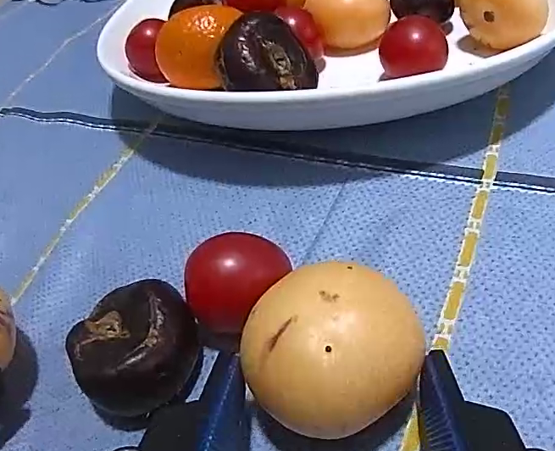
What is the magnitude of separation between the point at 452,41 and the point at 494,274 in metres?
0.137

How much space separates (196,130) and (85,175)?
0.187 ft

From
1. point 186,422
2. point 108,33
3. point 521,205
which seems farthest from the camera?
point 108,33

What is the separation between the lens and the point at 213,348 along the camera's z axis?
15.4 centimetres

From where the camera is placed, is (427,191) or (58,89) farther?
(58,89)

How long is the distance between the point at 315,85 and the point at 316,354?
0.128m

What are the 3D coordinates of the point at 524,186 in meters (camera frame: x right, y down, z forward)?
(0.087, -0.014, 0.169)

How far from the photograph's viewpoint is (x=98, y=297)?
0.592 ft

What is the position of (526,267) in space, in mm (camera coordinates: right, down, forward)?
(76, 13, 147)

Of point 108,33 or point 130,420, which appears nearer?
point 130,420

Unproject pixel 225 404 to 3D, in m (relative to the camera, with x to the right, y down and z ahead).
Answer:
(-0.011, 0.036, 0.102)

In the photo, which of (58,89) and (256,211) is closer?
(256,211)

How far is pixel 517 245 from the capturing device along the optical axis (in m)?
0.153

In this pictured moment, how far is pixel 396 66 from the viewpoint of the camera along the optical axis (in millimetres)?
200

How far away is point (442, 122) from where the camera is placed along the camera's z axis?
20.2cm

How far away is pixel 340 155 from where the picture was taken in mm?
201

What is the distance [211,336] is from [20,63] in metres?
0.325

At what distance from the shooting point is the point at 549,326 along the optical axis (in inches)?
5.17

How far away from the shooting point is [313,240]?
175mm

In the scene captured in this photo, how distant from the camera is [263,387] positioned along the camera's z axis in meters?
0.109

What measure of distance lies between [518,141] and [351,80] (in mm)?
79

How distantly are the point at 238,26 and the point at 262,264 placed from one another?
0.339ft

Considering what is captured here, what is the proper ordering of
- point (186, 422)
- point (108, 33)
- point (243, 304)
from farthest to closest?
point (108, 33)
point (243, 304)
point (186, 422)
